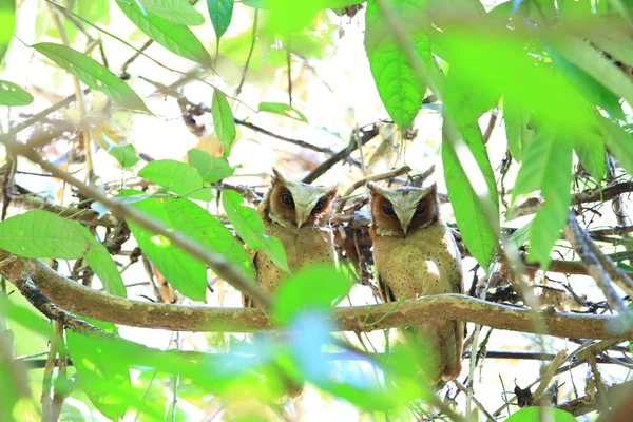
the green leaf @ <470, 198> real width	4.3 centimetres
viewer distance to the green leaf @ <470, 198>	105.4 centimetres
